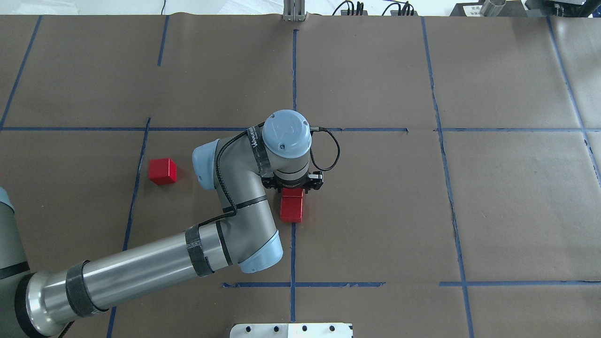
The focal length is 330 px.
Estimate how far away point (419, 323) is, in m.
0.73
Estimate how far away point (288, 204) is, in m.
0.77
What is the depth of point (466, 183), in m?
0.85
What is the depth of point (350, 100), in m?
0.93
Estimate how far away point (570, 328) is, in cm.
73.3
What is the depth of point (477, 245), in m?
0.79
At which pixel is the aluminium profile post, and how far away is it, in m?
(294, 10), 0.993 m
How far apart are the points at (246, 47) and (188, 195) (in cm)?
47.5
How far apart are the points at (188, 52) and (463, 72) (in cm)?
82.0
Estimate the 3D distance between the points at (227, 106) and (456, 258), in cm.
71.2
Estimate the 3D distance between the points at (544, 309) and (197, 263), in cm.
76.7
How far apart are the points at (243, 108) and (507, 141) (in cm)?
73.0
